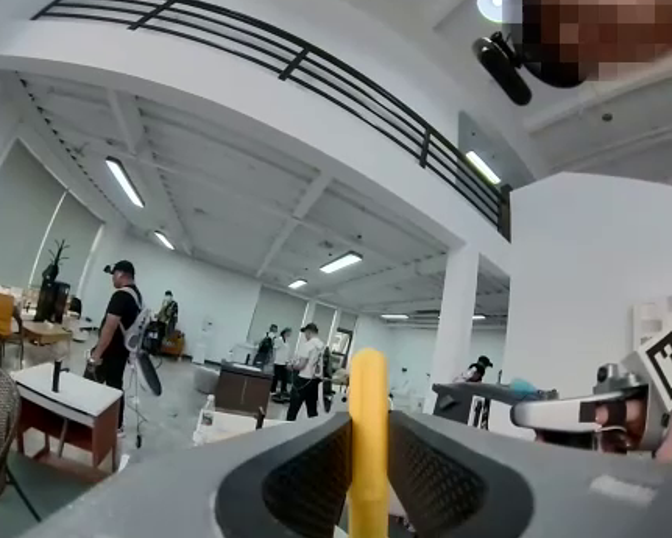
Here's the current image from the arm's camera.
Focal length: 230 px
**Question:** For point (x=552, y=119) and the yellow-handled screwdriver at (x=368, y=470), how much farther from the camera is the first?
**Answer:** ~105.3 inches.

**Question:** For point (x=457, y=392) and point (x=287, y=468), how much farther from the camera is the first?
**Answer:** ~44.1 inches.

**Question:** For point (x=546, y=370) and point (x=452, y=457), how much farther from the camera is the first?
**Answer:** ~65.4 inches.

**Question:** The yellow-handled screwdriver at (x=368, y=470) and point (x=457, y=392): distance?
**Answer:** ~57.5 inches.

